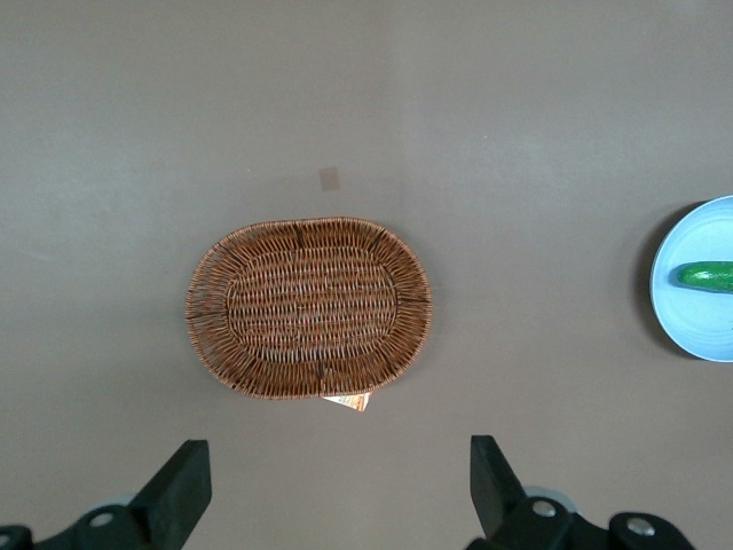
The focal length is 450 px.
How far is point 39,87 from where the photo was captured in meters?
0.539

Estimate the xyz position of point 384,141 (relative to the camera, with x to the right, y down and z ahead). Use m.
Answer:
(0.018, -0.176, 0.559)

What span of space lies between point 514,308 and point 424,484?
27.4 cm

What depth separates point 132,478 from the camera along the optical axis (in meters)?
0.616

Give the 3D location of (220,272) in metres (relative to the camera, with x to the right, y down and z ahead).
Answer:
(-0.186, -0.011, 0.554)

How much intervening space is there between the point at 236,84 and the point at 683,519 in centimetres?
86.5

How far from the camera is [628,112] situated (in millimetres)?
562

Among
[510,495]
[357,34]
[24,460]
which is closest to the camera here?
[510,495]

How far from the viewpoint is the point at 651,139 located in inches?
22.35

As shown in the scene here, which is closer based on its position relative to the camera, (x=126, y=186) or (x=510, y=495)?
(x=510, y=495)

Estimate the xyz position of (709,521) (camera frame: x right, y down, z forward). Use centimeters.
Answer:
(48.8, 34.6, 63.8)

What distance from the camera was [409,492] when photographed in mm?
620

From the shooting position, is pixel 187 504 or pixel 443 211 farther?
pixel 443 211

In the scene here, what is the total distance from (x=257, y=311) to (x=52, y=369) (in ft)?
0.928

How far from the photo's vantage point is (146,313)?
57.6cm

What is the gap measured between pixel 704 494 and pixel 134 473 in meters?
0.806

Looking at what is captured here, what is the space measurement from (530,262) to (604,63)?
0.865 feet

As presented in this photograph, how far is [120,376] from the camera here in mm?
585

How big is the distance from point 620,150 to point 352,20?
0.376 m

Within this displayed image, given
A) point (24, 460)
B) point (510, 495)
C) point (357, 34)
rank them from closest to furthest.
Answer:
point (510, 495) < point (357, 34) < point (24, 460)

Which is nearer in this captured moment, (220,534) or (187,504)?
(187,504)

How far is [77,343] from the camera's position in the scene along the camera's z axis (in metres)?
0.577

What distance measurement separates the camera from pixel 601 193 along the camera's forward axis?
0.575 meters
